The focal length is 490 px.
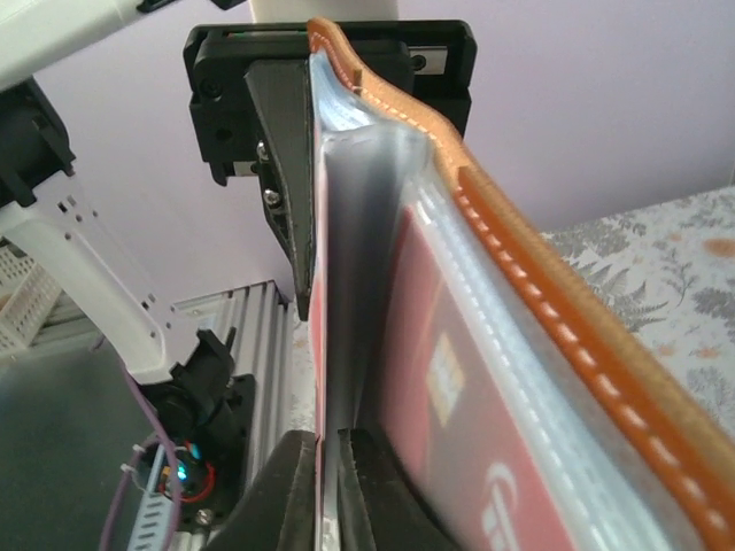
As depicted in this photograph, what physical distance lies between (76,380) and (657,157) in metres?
0.911

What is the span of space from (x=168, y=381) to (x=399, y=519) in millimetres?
427

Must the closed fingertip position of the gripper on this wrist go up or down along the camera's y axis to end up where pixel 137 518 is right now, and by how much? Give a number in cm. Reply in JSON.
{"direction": "down", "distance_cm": 22.1}

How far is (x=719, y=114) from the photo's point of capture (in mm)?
711

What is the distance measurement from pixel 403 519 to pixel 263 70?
13.6cm

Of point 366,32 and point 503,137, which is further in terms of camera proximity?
point 503,137

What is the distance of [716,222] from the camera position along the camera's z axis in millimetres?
678

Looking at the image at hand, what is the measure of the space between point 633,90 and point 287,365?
1.909 feet

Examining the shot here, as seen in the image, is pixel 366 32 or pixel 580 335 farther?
pixel 366 32

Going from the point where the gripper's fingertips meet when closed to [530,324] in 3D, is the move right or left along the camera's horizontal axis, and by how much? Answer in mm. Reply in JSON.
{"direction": "right", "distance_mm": 27}

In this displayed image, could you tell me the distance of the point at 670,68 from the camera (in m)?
0.668

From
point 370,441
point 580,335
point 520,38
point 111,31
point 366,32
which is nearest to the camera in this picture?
point 580,335

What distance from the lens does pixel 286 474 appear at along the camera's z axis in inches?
2.83

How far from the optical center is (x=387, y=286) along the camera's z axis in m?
0.090

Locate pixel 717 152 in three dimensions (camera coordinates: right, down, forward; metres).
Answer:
(0.494, -0.175, 0.743)

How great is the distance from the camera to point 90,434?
605 mm

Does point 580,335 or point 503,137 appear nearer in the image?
point 580,335

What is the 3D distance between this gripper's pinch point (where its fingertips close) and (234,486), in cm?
45.5

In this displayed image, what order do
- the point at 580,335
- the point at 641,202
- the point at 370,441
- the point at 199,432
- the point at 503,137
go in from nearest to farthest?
the point at 580,335
the point at 370,441
the point at 199,432
the point at 503,137
the point at 641,202

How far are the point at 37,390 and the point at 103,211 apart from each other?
0.958 ft

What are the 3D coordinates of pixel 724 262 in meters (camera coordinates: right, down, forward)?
(0.419, -0.015, 0.617)

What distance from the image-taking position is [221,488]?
490 mm

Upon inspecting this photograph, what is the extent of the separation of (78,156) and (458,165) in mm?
727

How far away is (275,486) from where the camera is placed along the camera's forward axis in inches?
2.68

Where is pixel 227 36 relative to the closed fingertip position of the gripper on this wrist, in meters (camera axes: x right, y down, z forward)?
(-0.041, -0.117, 0.070)

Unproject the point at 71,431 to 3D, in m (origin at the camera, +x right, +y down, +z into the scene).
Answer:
(-0.393, 0.207, 0.617)

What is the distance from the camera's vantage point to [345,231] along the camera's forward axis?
0.083 m
